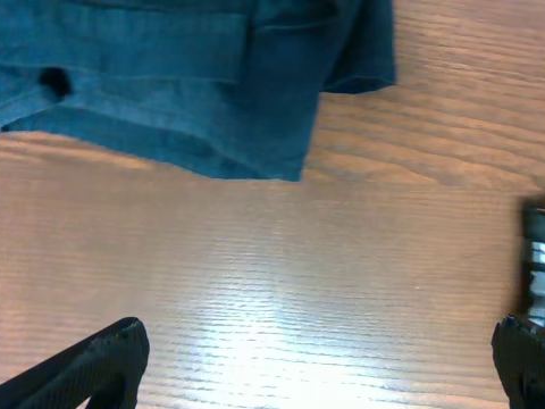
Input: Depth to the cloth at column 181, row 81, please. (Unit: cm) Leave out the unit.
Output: 24.3
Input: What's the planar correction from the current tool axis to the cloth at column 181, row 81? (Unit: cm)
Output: 9.3 left, then 3.9 up
